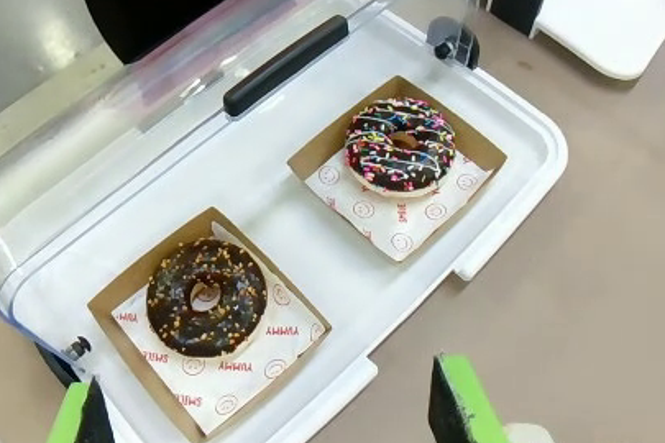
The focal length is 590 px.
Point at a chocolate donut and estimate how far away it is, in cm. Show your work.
Position in the image: (214, 332)
Edge pixels: (179, 351), (233, 244)
Apparent size = sqrt((233 - 179)**2 + (351 - 244)**2) = 120 px
Actual size ~ 9.0 cm
Distance from the camera = focal length * actual size / apparent size = 590 * 9.0 / 120 = 44.2 cm
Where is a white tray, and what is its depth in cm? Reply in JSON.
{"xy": [229, 166], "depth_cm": 52.8}
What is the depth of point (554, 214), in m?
0.480
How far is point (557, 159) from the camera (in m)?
0.476
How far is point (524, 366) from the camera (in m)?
0.420
